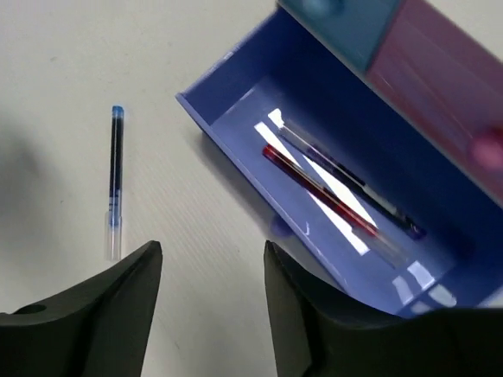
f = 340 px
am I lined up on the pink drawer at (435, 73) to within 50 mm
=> no
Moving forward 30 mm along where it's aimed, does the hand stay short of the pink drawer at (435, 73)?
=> yes
